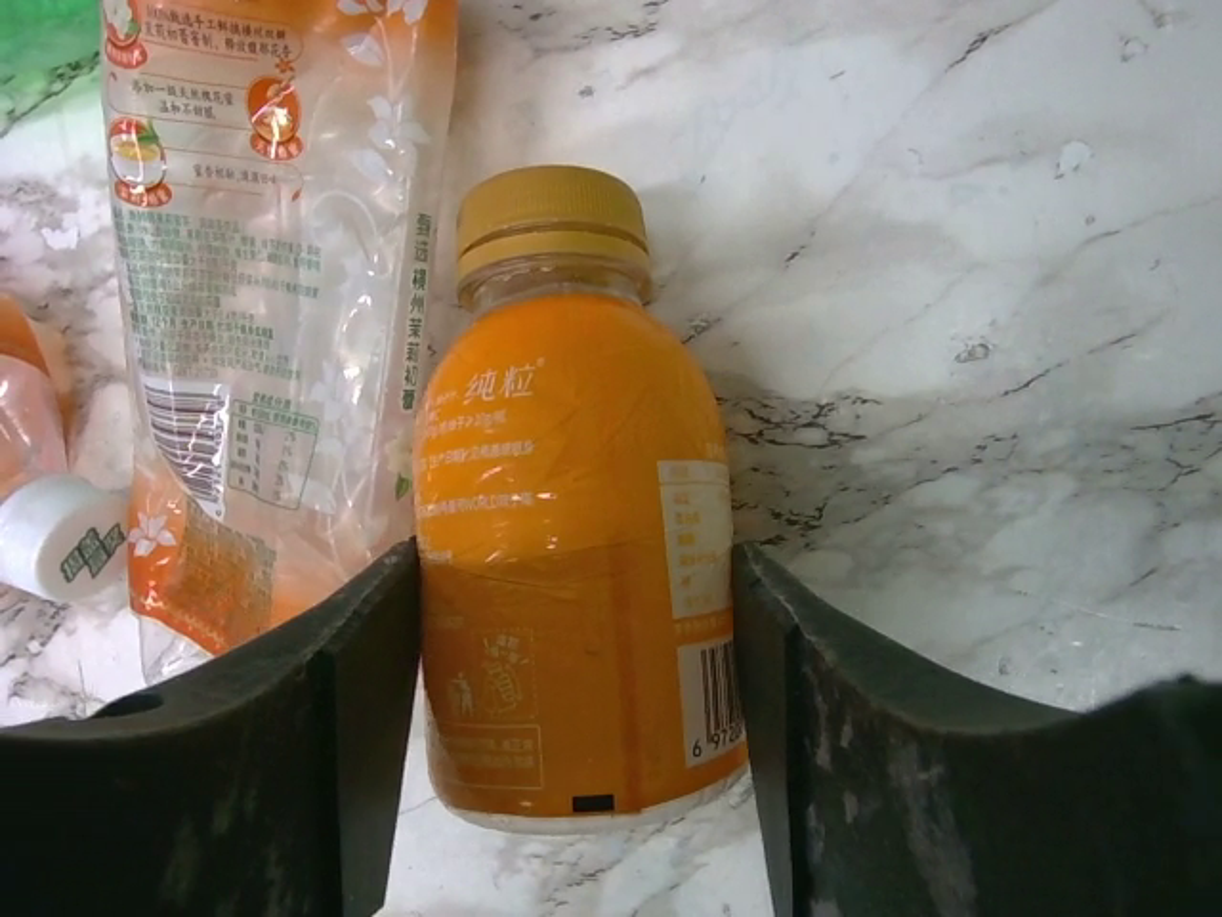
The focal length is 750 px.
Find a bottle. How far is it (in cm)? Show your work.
Position in the image: (575, 478)
Edges: (553, 166), (590, 830)
Span in the image = sqrt((590 - 553)^2 + (830 - 166)^2) = 665 px
Physical span ≈ 11.6 cm
Depth = focal length * physical span / span in the image = 750 * 11.6 / 665 = 13.1 cm
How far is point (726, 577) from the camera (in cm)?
13.1
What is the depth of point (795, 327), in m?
0.17
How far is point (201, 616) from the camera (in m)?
0.18
